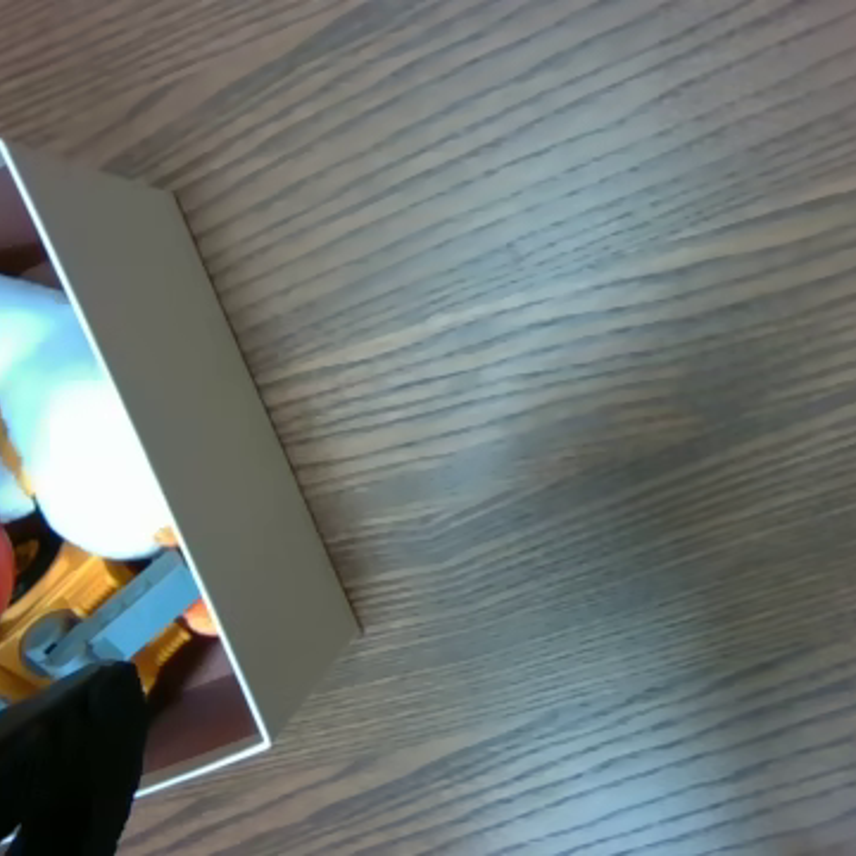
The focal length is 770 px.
1. Along the approach direction, how far must the gripper still advance to reach the container at <224, 429>?
Depth-wise, along the approach, the container at <224, 429> lies in front of the fingers by 17.2 cm.
2. For the next grasp on the container at <224, 429>, shift left or shift right?
From the hand's current position, the container at <224, 429> is to the left.
